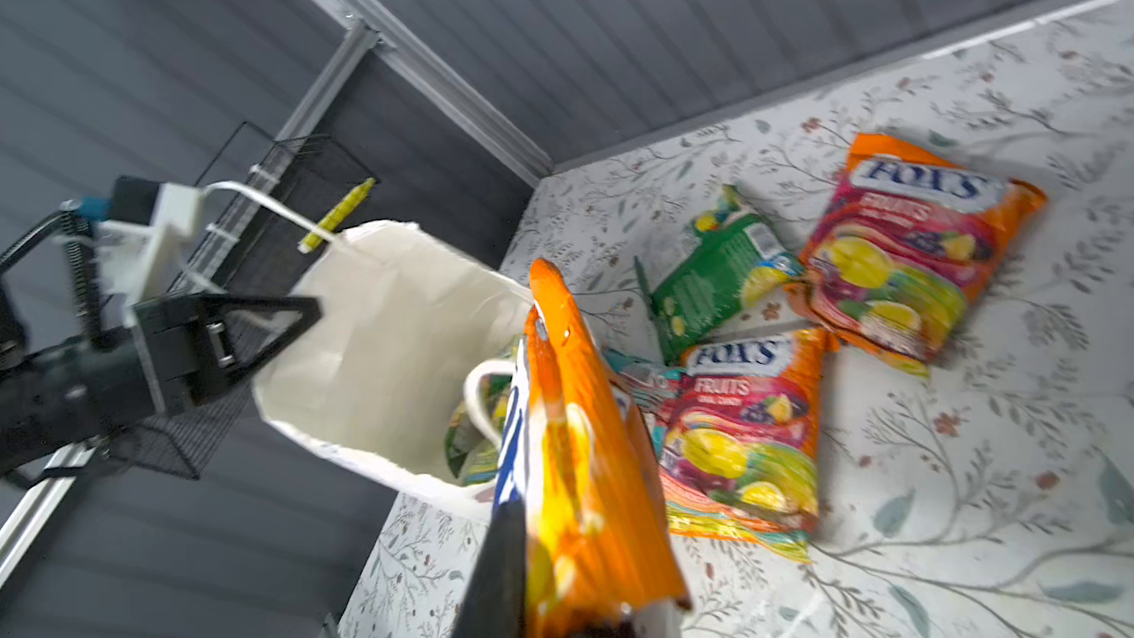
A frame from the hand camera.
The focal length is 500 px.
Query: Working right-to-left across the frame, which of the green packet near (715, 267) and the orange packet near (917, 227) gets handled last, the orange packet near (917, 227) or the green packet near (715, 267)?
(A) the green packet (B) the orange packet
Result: (A) the green packet
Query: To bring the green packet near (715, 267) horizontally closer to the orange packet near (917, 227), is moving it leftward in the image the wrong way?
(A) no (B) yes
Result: (B) yes
